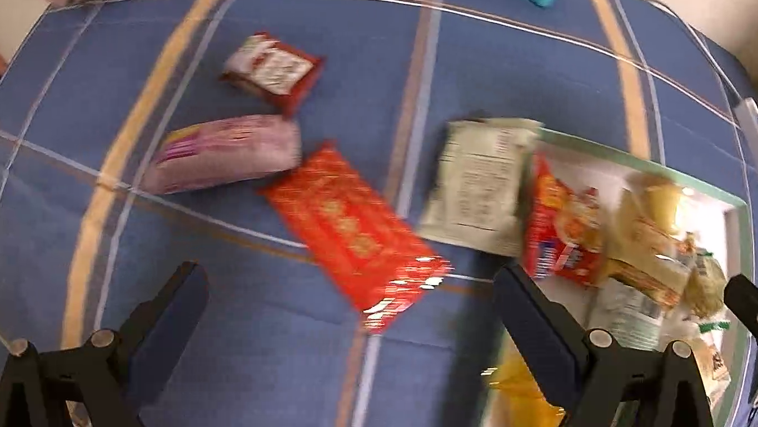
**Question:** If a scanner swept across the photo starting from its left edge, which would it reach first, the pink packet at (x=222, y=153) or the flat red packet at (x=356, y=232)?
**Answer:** The pink packet

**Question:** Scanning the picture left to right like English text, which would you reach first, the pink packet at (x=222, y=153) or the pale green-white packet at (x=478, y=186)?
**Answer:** The pink packet

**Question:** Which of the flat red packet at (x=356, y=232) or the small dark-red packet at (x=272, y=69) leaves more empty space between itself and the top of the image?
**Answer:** The flat red packet

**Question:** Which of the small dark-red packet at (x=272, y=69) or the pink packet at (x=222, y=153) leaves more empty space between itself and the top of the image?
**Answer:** The pink packet

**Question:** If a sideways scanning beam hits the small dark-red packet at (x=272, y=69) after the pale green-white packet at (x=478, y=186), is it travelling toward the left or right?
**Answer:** Left

